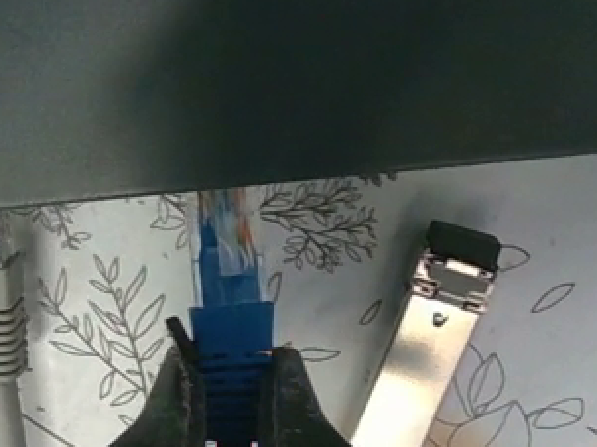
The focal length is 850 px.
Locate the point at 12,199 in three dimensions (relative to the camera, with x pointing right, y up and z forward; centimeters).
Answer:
(-4.3, 0.4, 12.6)

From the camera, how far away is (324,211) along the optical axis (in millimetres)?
155

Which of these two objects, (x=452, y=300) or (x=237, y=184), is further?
(x=452, y=300)

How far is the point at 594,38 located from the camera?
0.123m

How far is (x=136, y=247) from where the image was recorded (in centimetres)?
15.6

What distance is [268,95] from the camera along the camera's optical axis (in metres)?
0.123

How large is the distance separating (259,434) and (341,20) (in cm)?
5.8

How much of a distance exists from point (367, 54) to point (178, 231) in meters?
0.052

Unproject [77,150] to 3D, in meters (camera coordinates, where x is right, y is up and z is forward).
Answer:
(-0.033, 0.011, 0.125)

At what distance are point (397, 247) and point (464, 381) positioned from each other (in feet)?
0.099

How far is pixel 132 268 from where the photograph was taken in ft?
0.515

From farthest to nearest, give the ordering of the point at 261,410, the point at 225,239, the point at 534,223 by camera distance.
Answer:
the point at 534,223
the point at 225,239
the point at 261,410

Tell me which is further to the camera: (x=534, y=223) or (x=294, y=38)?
(x=534, y=223)

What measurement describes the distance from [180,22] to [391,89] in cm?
3.1

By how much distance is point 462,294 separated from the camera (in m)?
0.147

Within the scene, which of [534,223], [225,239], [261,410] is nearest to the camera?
[261,410]

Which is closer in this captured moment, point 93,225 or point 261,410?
point 261,410

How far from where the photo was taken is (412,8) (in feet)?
0.398

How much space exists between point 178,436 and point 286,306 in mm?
63

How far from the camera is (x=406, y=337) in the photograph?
0.152 meters

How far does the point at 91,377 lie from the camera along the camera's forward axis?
6.40 inches

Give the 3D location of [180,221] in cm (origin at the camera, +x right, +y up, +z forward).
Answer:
(-2.2, 0.0, 15.5)
